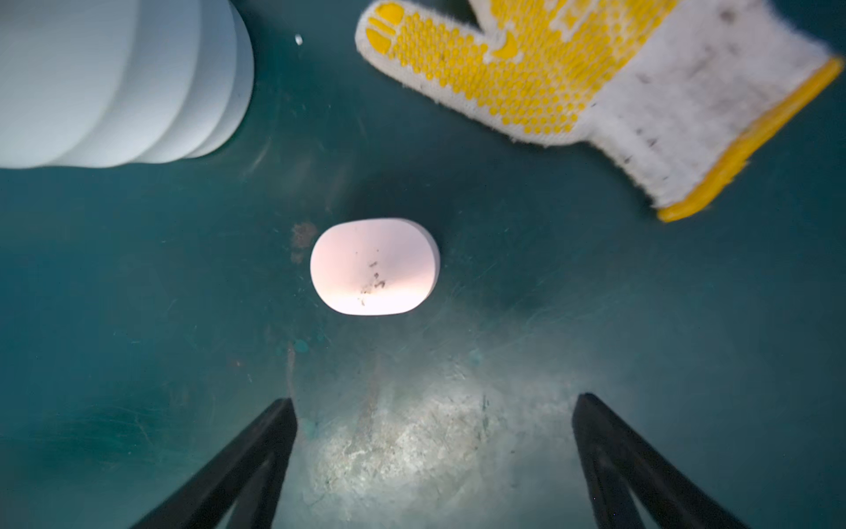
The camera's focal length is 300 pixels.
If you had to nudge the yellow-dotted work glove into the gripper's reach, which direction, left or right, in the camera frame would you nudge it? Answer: left
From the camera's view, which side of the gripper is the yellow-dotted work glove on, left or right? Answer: right
